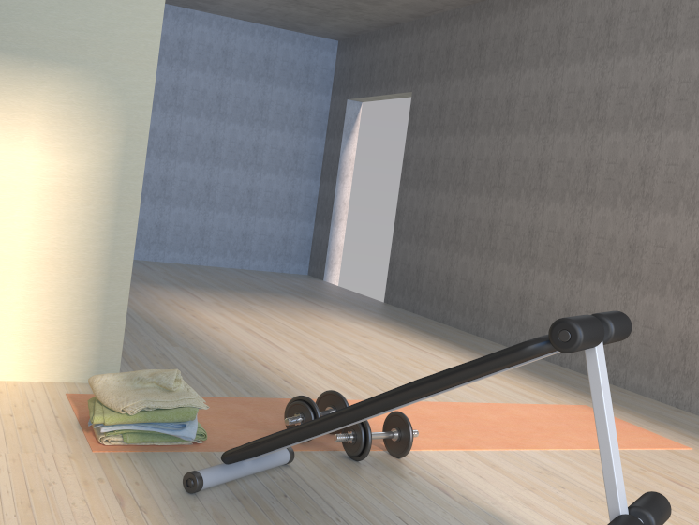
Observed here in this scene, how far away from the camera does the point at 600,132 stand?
5.68 m

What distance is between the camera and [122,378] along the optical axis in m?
3.10

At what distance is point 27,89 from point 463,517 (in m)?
2.38

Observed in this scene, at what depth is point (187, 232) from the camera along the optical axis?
9117mm

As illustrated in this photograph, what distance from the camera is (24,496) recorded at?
234 cm

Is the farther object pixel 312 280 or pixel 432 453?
pixel 312 280

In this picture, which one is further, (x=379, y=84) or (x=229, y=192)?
(x=229, y=192)

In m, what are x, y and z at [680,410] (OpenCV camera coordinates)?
(1.90, 0.84, 4.92)

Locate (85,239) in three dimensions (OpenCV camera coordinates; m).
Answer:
(-1.14, -0.10, 3.55)

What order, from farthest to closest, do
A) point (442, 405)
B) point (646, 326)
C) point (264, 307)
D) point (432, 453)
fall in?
point (264, 307)
point (646, 326)
point (442, 405)
point (432, 453)

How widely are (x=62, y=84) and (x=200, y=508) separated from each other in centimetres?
193

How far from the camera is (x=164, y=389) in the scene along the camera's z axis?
3.09m

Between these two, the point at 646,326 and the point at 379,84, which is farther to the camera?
the point at 379,84

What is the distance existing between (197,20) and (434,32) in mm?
2742

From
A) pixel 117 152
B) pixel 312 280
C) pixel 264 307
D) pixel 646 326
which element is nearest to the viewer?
pixel 117 152

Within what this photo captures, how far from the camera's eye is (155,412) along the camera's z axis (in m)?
2.89

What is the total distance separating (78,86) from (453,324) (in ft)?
14.1

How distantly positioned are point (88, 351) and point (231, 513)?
4.80 feet

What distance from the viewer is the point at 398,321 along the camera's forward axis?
6.98 metres

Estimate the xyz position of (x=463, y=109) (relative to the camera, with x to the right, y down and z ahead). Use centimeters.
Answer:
(98, -132, 718)

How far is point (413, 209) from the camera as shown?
778cm

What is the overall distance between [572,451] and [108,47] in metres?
2.65

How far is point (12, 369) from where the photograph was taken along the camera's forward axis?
3491 mm
